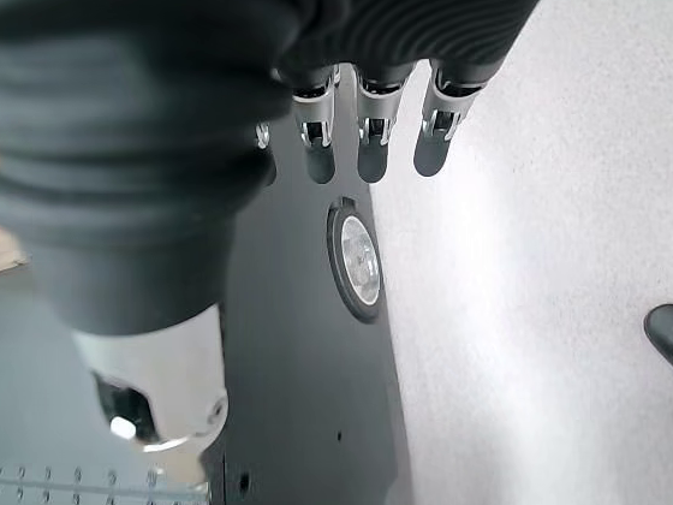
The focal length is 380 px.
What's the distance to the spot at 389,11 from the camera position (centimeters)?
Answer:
Roughly 7.0 centimeters
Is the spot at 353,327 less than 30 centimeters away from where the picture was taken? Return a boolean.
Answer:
False
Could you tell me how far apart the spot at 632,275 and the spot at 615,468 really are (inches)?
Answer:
Roughly 9.6 inches
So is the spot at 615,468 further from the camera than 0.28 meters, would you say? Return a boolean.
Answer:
True
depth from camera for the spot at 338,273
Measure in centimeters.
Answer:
Roughly 48.2 centimeters
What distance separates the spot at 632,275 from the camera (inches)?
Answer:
Roughly 20.1 inches
